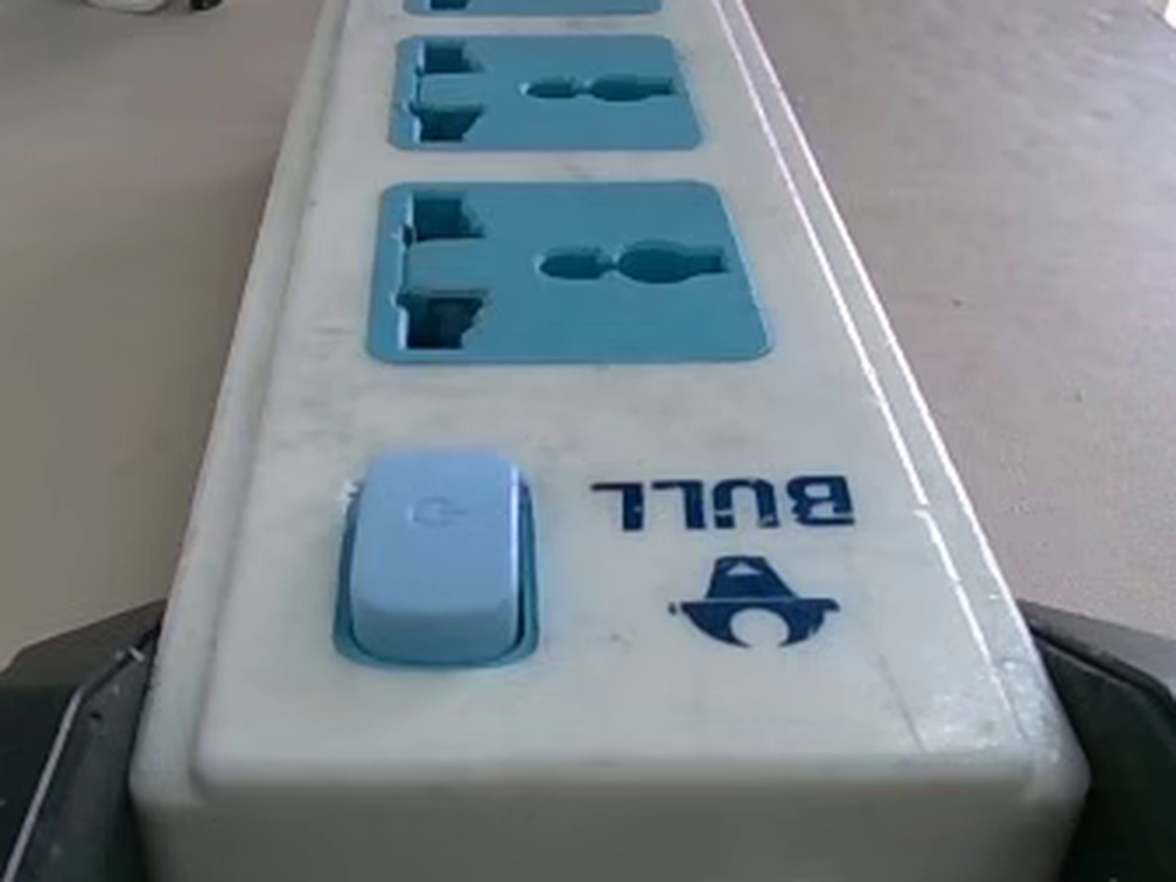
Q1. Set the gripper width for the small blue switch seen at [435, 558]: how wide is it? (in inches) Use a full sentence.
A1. The width of the small blue switch seen at [435, 558] is 0.4in.

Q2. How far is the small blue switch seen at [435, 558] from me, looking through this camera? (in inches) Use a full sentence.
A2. Relative to the camera, the small blue switch seen at [435, 558] sits at a depth of 3.4in.

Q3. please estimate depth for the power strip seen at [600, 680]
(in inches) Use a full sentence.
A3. The estimated depth of the power strip seen at [600, 680] from the camera is 3.3in.

